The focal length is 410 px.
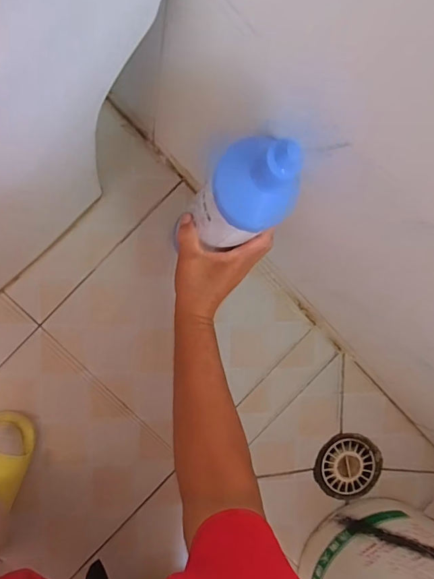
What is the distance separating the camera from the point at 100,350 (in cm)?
58.8

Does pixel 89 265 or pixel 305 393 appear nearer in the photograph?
pixel 89 265

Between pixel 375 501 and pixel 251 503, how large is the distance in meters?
0.359

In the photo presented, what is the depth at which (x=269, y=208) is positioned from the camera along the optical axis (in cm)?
36.9

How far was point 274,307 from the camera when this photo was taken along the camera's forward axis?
0.646 meters

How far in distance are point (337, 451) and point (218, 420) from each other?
1.119ft

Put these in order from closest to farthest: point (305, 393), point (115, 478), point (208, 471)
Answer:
point (208, 471), point (115, 478), point (305, 393)

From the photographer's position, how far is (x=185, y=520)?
39.2 cm

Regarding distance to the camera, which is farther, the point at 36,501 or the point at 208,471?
the point at 36,501

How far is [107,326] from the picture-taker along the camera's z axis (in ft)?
1.948

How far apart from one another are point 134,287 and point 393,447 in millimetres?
500

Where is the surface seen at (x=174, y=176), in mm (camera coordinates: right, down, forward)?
(-66, -161, 633)

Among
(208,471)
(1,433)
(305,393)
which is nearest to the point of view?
(208,471)

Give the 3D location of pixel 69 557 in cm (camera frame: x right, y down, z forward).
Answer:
(-22.4, 40.9, 54.7)

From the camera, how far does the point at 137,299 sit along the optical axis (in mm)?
603

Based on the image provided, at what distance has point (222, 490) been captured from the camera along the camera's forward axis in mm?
394

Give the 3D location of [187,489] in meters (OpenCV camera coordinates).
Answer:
(-0.032, 0.213, 0.405)

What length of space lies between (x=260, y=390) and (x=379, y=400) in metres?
0.205

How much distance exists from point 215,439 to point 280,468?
10.79 inches

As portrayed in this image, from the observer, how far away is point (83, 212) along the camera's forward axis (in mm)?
592

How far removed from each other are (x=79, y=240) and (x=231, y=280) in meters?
0.268

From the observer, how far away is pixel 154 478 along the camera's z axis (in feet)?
1.960

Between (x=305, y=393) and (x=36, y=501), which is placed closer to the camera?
(x=36, y=501)
